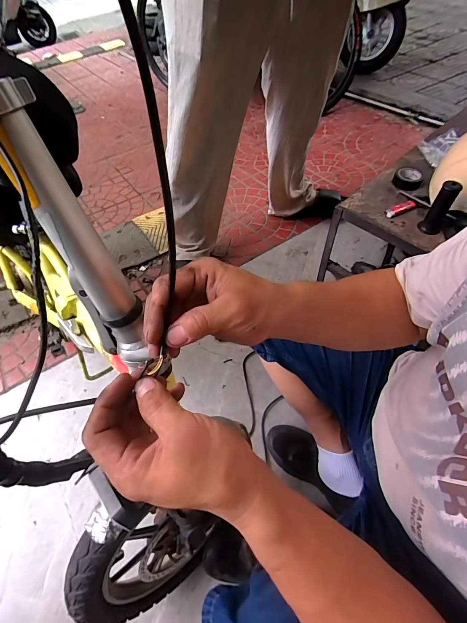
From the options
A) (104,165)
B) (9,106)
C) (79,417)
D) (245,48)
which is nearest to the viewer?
(9,106)

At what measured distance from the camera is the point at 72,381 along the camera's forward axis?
3.044ft

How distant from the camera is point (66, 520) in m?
0.74

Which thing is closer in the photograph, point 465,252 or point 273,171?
point 465,252

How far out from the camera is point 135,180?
1.63m

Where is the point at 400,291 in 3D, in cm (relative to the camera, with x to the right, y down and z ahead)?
(20.7, -2.4, 39.0)

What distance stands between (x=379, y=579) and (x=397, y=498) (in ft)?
0.49

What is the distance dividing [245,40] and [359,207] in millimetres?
425

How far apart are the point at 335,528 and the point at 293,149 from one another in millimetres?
1041

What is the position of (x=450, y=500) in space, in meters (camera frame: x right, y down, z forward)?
(0.192, 0.167, 0.278)

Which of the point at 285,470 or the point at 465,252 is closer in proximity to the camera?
the point at 465,252

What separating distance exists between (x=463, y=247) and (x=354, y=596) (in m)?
0.32

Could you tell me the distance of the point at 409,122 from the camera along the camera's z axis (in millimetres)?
1775

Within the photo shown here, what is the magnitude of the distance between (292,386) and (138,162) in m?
1.58

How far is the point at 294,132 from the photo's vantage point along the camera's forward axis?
95.7 centimetres

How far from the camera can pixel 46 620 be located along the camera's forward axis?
64.3 cm

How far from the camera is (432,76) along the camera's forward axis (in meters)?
2.09

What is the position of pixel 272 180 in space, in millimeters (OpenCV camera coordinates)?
(140, -472, 1128)

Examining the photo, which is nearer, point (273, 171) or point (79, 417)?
point (79, 417)

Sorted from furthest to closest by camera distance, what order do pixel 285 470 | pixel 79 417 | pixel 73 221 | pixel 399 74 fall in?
pixel 399 74
pixel 79 417
pixel 285 470
pixel 73 221

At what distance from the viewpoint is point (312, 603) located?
0.23m

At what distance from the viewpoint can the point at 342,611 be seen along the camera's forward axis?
0.727 ft

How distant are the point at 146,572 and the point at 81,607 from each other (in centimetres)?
11.0
